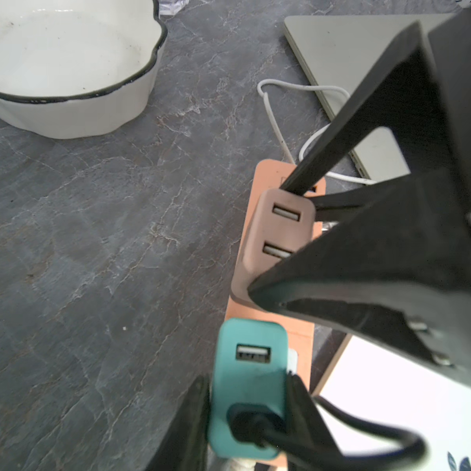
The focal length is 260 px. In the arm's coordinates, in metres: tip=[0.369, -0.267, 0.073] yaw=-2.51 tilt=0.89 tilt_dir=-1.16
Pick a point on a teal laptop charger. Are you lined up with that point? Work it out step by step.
Teal laptop charger: at (250, 379)
Going straight down, the gripper lands at: (245, 387)
Offset right in the image ≈ 0.000 m
Offset up in the image ≈ 0.003 m
Image right, in the arm's axes = (cos(yaw), sin(yaw)) = (cos(-2.51), sin(-2.51)) = (-0.807, -0.590)
Image up, in the arm's axes = (-sin(yaw), cos(yaw)) = (0.590, -0.807)
Move = offset right × image right + offset up × image up = 0.000 × (-0.807, -0.590) + 0.003 × (0.590, -0.807) = (0.002, -0.002) m
Target = tip + move = (0.369, -0.267) + (0.002, -0.002) = (0.371, -0.269) m
Distance to move = √(0.002² + (-0.002)²) = 0.003 m
Lined up (within 0.02 m)? 0.003 < 0.02, so yes
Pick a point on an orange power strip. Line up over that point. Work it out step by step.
Orange power strip: at (297, 332)
Going straight down, the gripper lands at: (245, 387)
Offset right in the image ≈ 0.037 m
Offset up in the image ≈ 0.020 m
Image right, in the arm's axes = (cos(yaw), sin(yaw)) = (cos(-2.51), sin(-2.51)) = (-0.807, -0.590)
Image up, in the arm's axes = (-sin(yaw), cos(yaw)) = (0.590, -0.807)
Move = offset right × image right + offset up × image up = 0.037 × (-0.807, -0.590) + 0.020 × (0.590, -0.807) = (-0.018, -0.038) m
Target = tip + move = (0.369, -0.267) + (-0.018, -0.038) = (0.351, -0.305) m
Distance to move = √((-0.018)² + (-0.038)²) = 0.042 m
Lined up before moving (within 0.02 m)? 0.042 ≥ 0.02, so no
